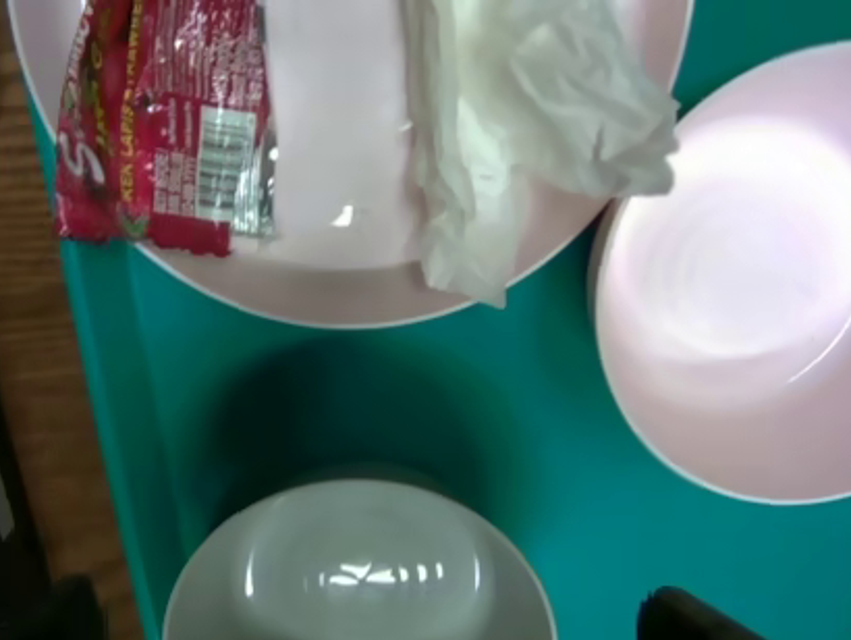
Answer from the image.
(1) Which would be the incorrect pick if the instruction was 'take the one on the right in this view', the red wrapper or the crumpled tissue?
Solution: the red wrapper
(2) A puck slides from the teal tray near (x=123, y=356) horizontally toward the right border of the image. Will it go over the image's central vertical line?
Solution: yes
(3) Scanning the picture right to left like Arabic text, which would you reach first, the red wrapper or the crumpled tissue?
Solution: the crumpled tissue
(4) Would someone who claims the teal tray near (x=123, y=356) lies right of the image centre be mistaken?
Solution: yes
